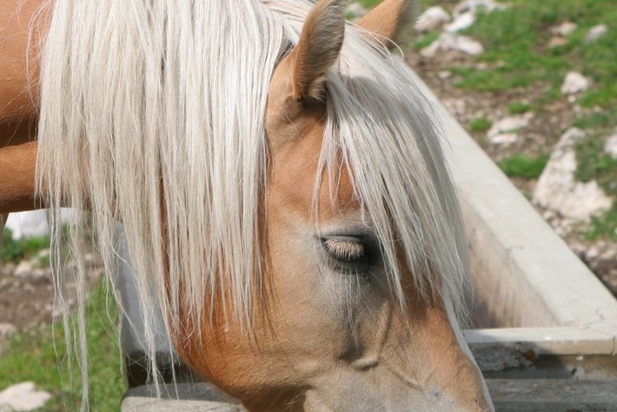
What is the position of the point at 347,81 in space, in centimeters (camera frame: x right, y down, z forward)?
(7, -22, 197)

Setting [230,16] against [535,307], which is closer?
[230,16]

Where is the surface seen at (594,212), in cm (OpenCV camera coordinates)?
(140, 3, 536)

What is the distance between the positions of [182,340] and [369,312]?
39 cm

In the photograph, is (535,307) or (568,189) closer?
(535,307)

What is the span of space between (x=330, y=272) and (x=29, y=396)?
2733mm

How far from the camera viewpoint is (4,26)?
205 cm

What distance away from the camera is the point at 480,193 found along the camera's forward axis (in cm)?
470

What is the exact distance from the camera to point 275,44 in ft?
6.49

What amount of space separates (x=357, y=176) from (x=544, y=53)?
18.2 ft

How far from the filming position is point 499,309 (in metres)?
4.28

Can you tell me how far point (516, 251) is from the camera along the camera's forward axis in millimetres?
4114

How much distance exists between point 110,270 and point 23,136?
0.32 m

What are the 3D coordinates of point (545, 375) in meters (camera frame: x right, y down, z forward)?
(0.72, 0.52, 3.33)

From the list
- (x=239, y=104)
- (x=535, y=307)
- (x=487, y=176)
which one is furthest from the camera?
(x=487, y=176)

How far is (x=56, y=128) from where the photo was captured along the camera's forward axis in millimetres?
1987

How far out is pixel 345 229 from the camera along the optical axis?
1.93m

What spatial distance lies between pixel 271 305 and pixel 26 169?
57 centimetres

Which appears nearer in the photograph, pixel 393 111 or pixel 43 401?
pixel 393 111

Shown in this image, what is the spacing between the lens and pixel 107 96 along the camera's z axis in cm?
195

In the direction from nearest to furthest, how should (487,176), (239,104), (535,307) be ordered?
(239,104), (535,307), (487,176)

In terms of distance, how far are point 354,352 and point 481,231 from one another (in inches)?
100

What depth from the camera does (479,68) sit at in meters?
7.17
